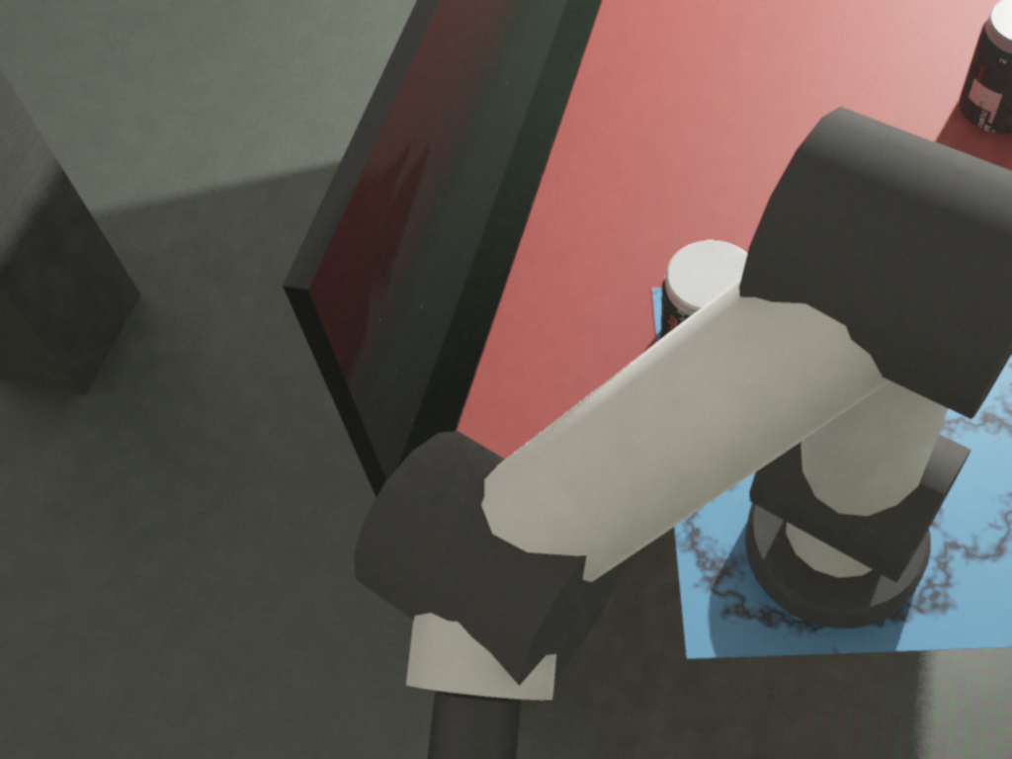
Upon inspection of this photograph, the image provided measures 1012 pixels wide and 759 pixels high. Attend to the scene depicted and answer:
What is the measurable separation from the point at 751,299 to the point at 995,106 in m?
0.697

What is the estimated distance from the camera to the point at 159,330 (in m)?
2.007

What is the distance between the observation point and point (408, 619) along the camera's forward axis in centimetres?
165.1

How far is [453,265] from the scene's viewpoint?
1.092m

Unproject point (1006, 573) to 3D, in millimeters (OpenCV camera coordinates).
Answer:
(381, 148, 833)

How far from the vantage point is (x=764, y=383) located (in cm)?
48.6

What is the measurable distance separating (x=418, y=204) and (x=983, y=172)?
0.581m

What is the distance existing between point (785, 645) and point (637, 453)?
37.6 cm

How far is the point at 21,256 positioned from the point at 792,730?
53.31 inches

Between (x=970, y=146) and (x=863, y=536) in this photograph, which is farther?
(x=970, y=146)

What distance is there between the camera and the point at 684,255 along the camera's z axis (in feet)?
2.991

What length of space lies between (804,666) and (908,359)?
119.8 cm

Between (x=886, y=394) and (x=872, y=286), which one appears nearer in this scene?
(x=872, y=286)

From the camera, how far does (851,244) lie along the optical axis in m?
0.452

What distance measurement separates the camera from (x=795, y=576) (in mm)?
812

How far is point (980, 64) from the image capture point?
1.032m

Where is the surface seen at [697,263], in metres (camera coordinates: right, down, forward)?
(0.158, -0.096, 0.906)

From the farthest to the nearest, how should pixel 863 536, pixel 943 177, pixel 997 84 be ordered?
pixel 997 84
pixel 863 536
pixel 943 177

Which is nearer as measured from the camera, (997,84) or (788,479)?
(788,479)

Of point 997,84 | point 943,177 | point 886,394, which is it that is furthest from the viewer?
point 997,84

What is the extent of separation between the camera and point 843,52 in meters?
1.161

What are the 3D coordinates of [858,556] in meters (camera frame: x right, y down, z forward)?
(0.238, 0.120, 0.737)

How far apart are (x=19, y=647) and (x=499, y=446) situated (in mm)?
1118
